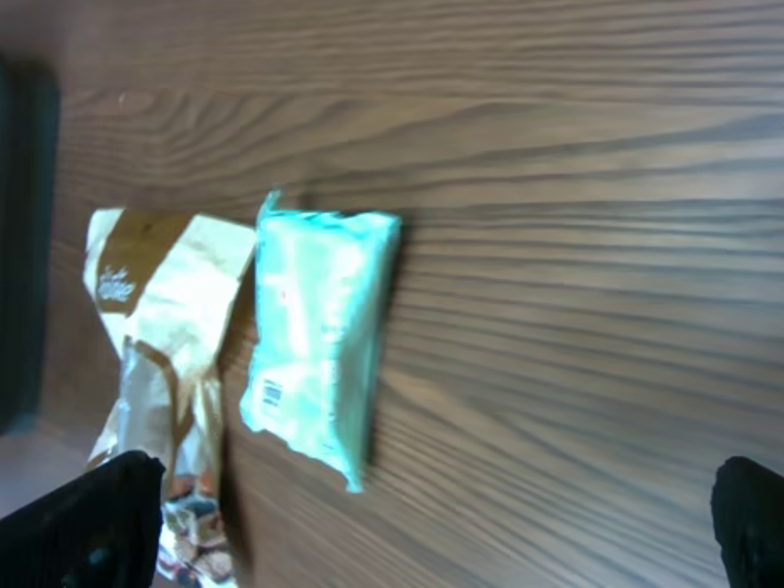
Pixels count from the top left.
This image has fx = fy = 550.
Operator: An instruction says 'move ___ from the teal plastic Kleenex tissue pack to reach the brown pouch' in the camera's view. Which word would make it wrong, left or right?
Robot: right
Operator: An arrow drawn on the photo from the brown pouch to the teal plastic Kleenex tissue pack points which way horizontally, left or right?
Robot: right
